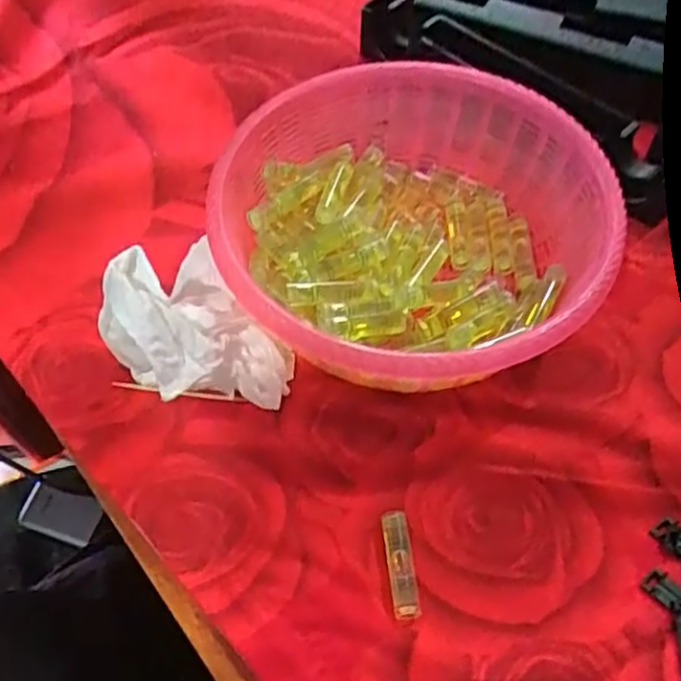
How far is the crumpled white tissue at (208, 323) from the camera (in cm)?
29.1
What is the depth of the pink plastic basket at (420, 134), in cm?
31.9
